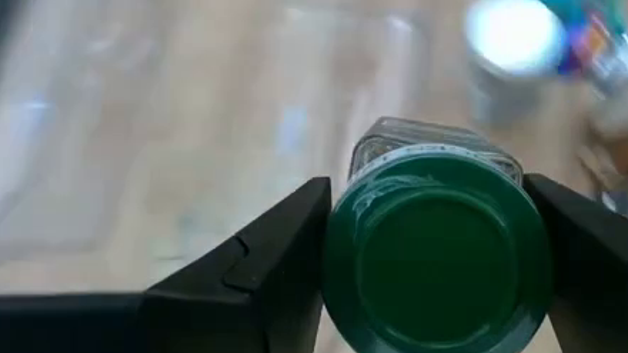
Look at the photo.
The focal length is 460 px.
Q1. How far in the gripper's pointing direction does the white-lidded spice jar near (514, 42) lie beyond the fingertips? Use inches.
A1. 6

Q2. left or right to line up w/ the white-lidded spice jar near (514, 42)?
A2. right

